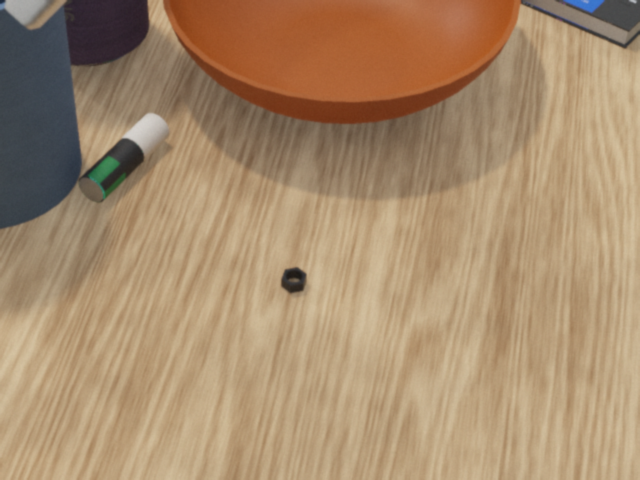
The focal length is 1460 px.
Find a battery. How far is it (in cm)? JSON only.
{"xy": [123, 158], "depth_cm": 64.0}
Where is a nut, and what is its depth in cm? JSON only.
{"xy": [294, 275], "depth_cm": 60.9}
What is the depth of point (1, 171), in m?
0.604
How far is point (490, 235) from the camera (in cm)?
63.1
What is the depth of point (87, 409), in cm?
55.9
